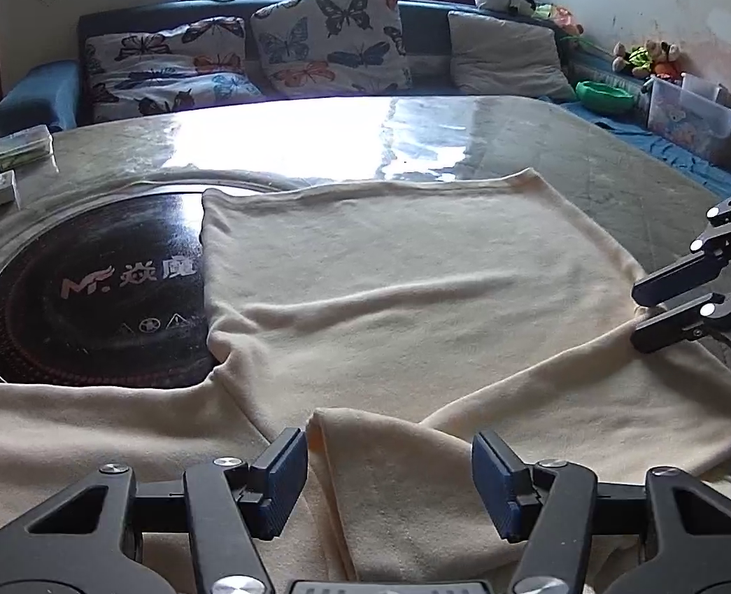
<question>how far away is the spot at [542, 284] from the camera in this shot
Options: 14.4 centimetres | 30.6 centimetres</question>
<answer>30.6 centimetres</answer>
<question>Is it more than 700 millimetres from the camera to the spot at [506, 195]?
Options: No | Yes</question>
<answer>No</answer>
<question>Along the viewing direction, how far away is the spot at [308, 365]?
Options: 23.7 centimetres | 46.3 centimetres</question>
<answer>23.7 centimetres</answer>
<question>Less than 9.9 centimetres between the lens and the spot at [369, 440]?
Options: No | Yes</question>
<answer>No</answer>
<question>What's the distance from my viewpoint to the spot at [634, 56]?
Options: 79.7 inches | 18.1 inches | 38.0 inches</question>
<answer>79.7 inches</answer>
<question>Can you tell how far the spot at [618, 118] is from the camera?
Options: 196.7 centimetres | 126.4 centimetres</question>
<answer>196.7 centimetres</answer>
